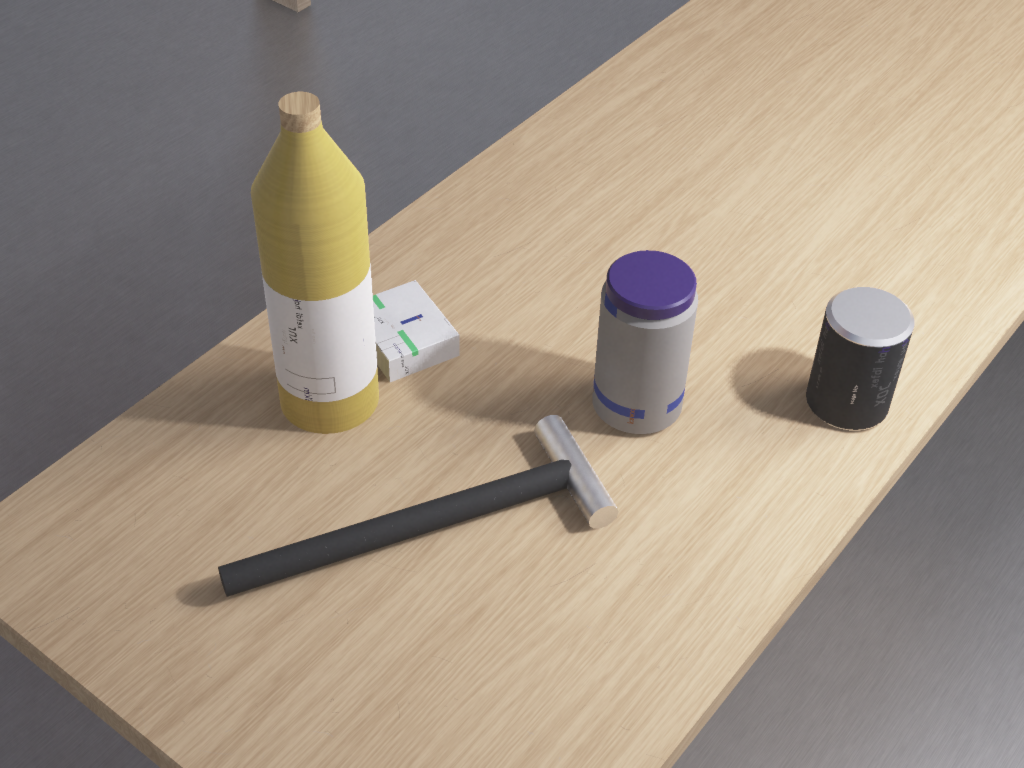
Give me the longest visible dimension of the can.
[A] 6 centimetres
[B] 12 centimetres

[B]

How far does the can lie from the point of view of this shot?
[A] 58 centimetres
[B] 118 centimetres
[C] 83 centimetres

[B]

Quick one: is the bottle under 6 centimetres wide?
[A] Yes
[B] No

[B]

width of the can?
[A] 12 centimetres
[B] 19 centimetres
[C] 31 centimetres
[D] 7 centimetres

[D]

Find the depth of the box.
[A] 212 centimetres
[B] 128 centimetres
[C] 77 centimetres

[B]

